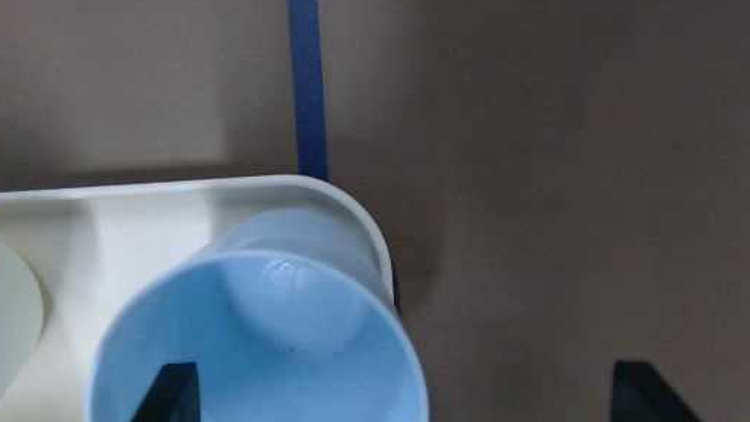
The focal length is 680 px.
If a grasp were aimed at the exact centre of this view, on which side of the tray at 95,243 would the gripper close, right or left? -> right
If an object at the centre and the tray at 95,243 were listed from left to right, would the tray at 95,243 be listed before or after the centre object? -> before
